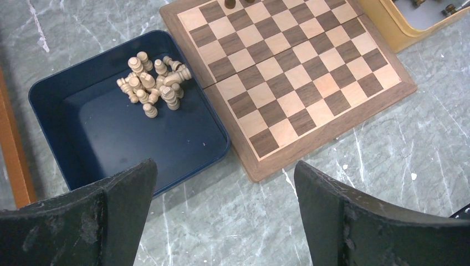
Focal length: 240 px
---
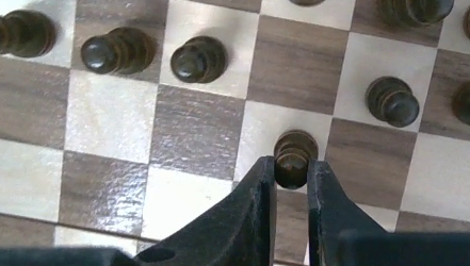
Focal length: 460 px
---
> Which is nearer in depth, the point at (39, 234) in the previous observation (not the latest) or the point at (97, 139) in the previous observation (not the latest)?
the point at (39, 234) in the previous observation (not the latest)
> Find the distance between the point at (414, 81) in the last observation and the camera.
15.1 cm
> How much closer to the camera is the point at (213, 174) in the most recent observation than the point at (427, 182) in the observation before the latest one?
18.3 cm
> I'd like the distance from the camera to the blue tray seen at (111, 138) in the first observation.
32.8 cm
